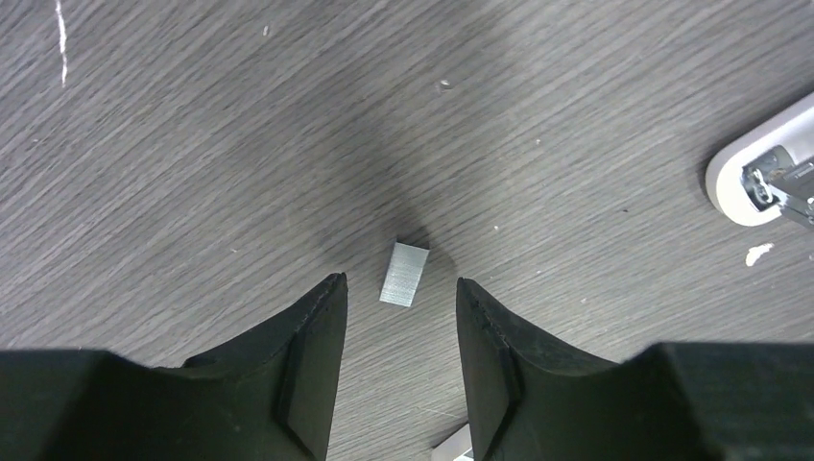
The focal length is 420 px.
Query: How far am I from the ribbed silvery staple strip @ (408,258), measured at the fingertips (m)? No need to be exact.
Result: 0.01
